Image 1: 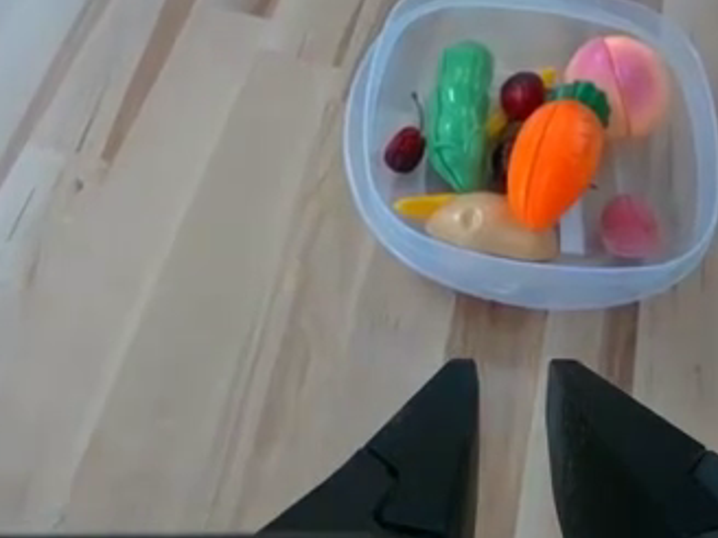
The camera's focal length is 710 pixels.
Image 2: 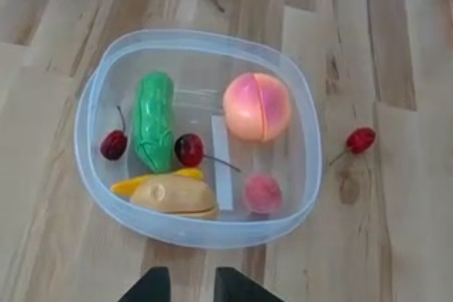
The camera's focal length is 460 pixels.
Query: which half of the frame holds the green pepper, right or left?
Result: left
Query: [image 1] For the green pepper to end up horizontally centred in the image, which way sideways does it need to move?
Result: left
